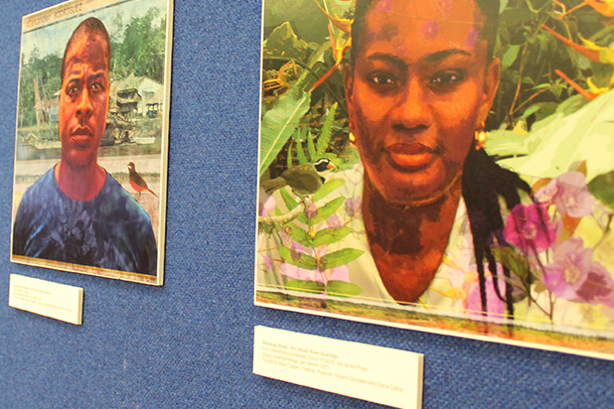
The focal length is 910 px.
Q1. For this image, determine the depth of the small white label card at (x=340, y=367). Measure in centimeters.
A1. Its depth is about 84.0 cm.

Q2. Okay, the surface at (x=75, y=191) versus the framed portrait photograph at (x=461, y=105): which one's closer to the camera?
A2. The framed portrait photograph at (x=461, y=105) is the nearer one.

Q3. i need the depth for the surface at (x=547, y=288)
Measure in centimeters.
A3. That's 71.1 cm.

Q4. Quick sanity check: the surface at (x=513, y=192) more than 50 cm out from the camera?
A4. yes

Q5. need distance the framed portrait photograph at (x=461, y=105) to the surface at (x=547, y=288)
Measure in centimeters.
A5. Looks like 16.6 cm.

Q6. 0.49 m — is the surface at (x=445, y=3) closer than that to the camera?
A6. no

